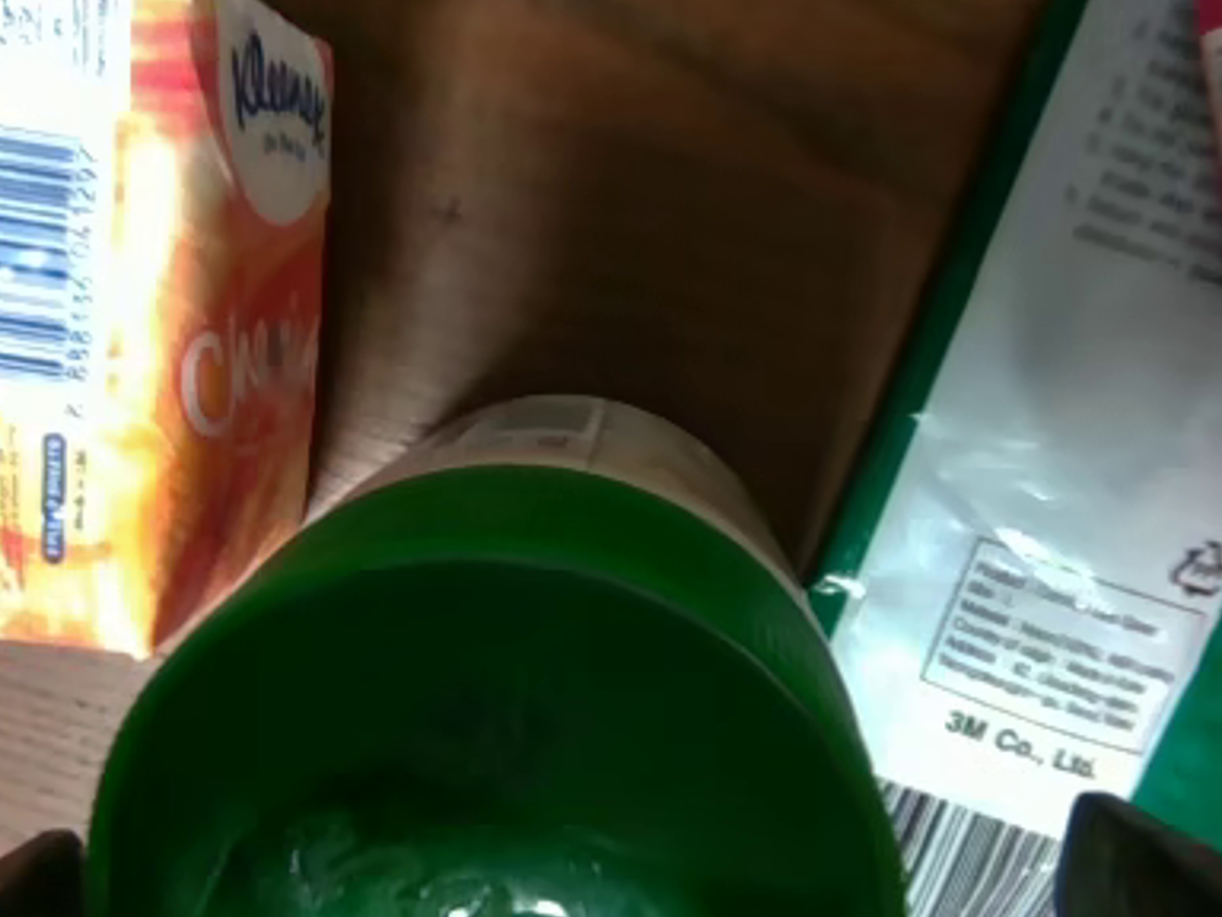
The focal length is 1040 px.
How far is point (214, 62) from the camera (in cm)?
10.3
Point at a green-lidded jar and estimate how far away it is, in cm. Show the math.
Location: (494, 870)
Endpoints: (116, 751), (860, 751)
Apparent size = 860 - 116 = 744 px
Real size ~ 5.7 cm
Depth = focal length * real size / apparent size = 1040 * 5.7 / 744 = 8.0 cm
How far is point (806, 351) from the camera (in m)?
0.150
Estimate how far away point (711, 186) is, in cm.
14.5
